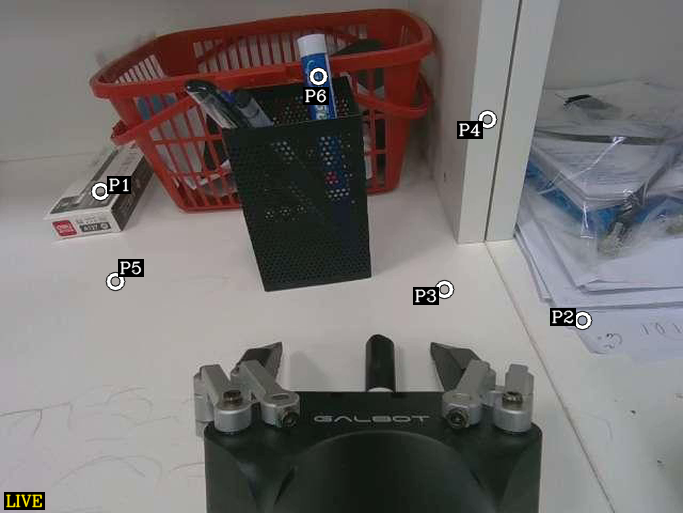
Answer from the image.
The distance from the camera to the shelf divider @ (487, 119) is 23.8 cm.
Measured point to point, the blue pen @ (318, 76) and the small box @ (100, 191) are 23.7 cm apart.
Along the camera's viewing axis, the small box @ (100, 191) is 36.6 cm out.
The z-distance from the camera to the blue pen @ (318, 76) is 24.3 cm.
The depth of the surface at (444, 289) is 26.3 cm.
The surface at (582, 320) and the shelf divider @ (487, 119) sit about 12.5 cm from each other.
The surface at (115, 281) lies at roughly 30.2 cm from the camera.
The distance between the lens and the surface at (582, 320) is 23.0 cm.
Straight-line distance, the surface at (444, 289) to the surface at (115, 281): 23.2 cm.
